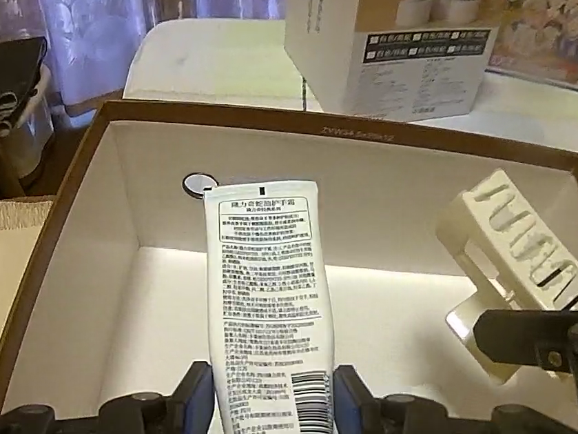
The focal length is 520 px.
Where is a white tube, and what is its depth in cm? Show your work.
Pixel: (269, 314)
Endpoints: (210, 353), (333, 346)
Apparent size = √((333 − 210)² + (353 − 346)²) = 123 px
Real size ≈ 3.8 cm
Depth = focal length × real size / apparent size = 520 × 3.8 / 123 = 16.1 cm
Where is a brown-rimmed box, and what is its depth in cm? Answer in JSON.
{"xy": [109, 314], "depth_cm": 27.3}
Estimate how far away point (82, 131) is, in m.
1.537
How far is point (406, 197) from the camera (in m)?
0.264
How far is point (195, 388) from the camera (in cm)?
12.9
